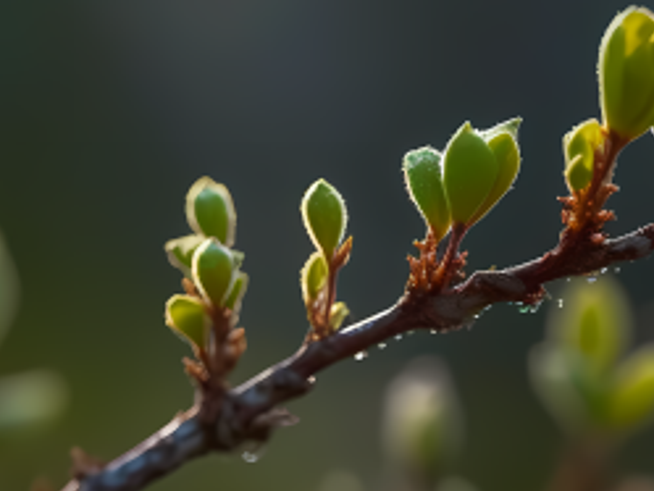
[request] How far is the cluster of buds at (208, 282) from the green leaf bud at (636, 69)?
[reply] distance from the cluster of buds at (208, 282) to the green leaf bud at (636, 69) is roughly 38 mm
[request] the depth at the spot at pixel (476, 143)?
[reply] In this image, the depth of the spot at pixel (476, 143) is roughly 109 mm.
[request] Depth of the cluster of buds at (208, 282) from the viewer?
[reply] The cluster of buds at (208, 282) appears at a camera distance of 107 mm.
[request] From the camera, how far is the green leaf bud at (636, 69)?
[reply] The green leaf bud at (636, 69) appears at a camera distance of 107 mm.
